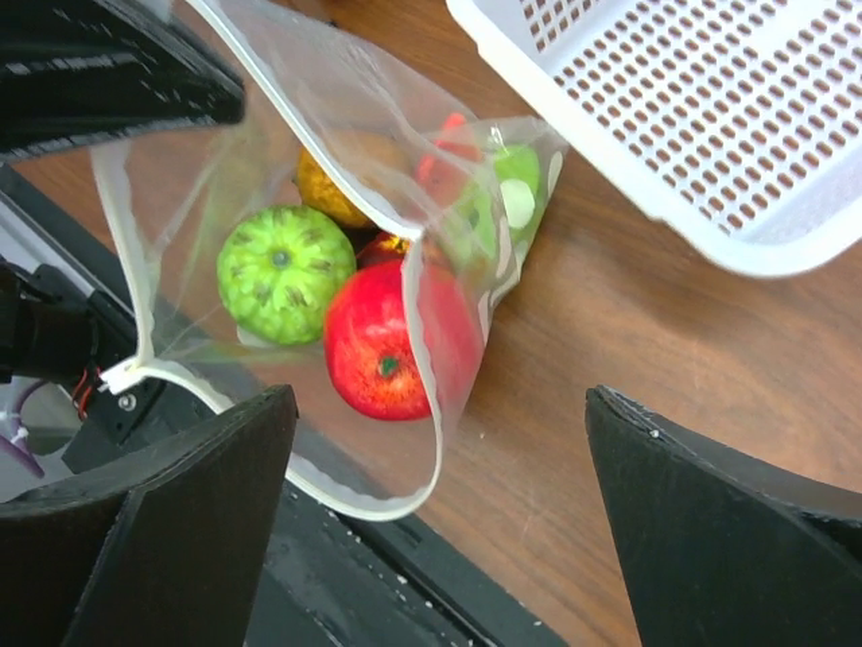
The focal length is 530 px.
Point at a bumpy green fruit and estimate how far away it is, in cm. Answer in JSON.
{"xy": [288, 259], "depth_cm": 26.5}
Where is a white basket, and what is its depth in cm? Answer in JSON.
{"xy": [717, 108], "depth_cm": 34.2}
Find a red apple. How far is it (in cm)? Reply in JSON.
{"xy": [367, 343], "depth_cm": 22.6}
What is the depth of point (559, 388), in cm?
34.6
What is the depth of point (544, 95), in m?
0.271
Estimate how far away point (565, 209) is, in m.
0.367
